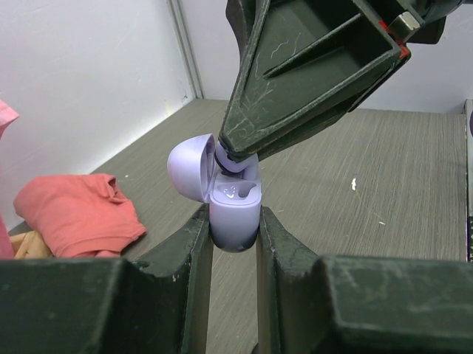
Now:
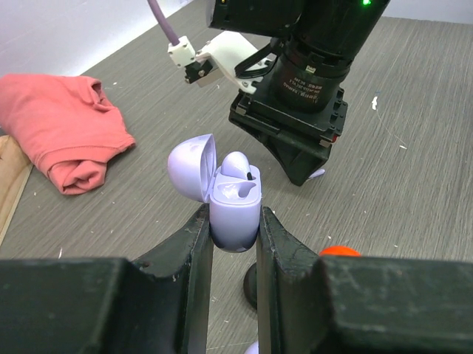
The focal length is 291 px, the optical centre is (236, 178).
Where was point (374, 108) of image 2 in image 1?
[354, 188]
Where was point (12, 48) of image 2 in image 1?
[41, 152]
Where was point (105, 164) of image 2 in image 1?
[119, 252]
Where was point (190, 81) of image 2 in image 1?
hidden
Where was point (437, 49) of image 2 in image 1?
[401, 134]
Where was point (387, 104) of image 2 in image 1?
[365, 184]
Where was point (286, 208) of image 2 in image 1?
hidden
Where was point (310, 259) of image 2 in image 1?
on the gripper
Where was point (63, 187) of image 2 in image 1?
hidden
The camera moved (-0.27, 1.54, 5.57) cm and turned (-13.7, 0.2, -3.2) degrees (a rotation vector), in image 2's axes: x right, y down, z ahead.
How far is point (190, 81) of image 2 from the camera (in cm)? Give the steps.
Same point in image 1: hidden, so can't triangulate
Estimated depth ≈ 27.2 cm
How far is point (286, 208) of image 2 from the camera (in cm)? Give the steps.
Same point in image 1: hidden, so can't triangulate
Estimated depth ≈ 31.7 cm
